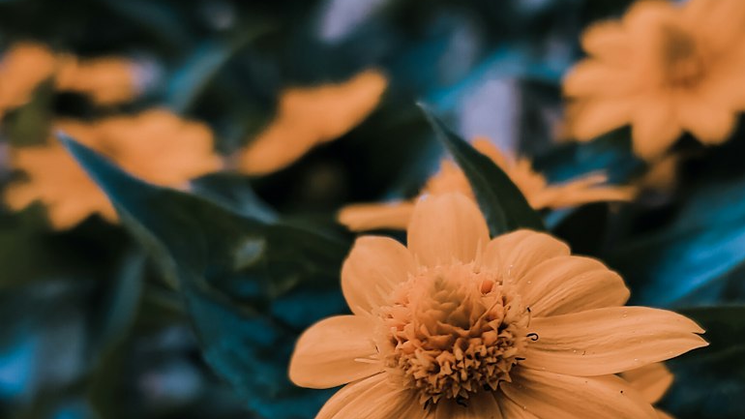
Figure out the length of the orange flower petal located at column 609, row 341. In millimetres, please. 12
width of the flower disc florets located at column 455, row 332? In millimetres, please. 11
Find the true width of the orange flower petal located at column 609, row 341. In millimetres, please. 5
